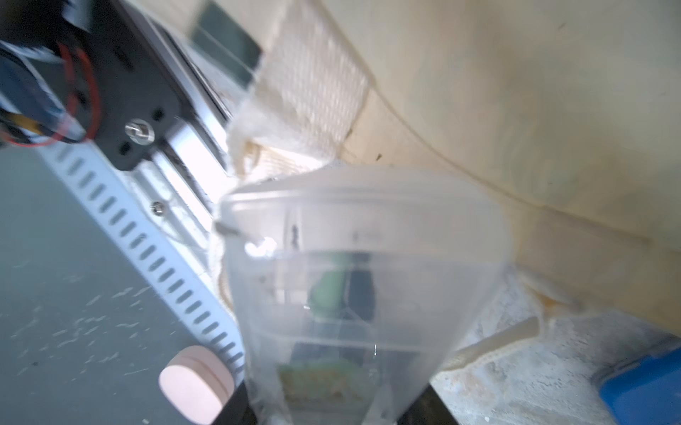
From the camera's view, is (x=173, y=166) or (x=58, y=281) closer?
(x=173, y=166)

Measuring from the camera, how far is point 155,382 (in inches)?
8.89

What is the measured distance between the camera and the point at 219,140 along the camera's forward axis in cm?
17.0

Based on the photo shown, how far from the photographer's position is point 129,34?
0.500 feet

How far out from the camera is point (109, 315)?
213 mm

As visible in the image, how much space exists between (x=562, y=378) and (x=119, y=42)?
396 mm

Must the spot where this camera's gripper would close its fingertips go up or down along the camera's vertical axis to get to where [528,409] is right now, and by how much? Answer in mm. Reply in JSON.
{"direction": "down", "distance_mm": 98}

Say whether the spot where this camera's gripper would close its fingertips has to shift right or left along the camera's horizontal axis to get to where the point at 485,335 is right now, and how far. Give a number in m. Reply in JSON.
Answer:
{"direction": "right", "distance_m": 0.130}

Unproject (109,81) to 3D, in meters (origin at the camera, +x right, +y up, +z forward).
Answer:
(-0.148, 0.088, 0.160)

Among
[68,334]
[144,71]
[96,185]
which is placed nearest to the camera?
[144,71]

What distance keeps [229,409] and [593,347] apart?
26.3 cm

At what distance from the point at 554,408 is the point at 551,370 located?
1.41 inches

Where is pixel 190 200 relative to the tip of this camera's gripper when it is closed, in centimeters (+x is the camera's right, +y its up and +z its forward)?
(-10.9, 6.6, 8.8)

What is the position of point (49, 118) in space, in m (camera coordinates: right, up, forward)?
(-0.202, 0.069, 0.171)

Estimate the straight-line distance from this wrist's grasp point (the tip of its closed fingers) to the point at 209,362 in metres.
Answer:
0.155

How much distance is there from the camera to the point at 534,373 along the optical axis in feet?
0.636

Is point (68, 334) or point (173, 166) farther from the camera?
point (68, 334)

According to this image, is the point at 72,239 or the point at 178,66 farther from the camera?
the point at 72,239

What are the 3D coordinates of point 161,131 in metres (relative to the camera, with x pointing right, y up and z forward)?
(-0.118, 0.059, 0.166)

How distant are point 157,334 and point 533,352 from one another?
0.318 m

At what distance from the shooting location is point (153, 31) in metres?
0.155

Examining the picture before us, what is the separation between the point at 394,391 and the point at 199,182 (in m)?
0.176

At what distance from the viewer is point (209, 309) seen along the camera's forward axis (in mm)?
205

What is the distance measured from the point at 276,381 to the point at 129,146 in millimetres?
183

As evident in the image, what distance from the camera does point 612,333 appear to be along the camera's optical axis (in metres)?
0.180

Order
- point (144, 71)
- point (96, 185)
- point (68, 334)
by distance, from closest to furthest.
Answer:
point (144, 71) → point (96, 185) → point (68, 334)

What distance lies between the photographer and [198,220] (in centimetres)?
18.6
